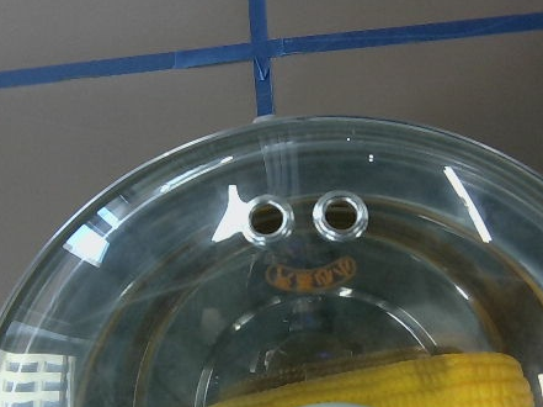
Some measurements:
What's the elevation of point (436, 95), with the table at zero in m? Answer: 0.000
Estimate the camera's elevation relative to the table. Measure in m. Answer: 0.333
